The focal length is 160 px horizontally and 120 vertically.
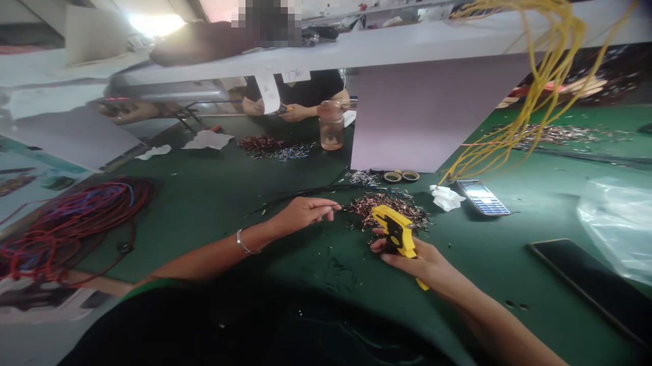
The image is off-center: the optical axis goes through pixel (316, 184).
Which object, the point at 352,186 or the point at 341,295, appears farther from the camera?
the point at 352,186

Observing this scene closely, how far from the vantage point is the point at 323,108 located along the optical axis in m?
0.450

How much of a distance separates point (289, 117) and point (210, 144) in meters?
0.366

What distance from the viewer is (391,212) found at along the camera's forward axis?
22.9cm

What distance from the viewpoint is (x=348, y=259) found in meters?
0.331

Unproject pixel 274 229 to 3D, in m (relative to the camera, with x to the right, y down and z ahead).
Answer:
(-0.070, 0.099, 0.269)

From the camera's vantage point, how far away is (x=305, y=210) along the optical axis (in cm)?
27.6

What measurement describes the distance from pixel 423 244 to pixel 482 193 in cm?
28.7

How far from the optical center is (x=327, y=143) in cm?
55.0

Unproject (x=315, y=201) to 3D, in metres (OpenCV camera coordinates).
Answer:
(-0.002, 0.039, 0.294)

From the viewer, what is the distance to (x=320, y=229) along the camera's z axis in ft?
1.236

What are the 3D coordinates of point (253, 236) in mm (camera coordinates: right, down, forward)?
(-105, 115, 270)

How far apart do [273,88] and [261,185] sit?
36.1 cm

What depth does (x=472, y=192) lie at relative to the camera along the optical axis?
39.4 centimetres

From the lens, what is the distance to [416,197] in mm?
411

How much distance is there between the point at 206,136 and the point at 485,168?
0.981 m

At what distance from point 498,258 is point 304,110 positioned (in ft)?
2.678

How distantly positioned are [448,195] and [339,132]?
0.384 m

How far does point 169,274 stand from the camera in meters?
0.248
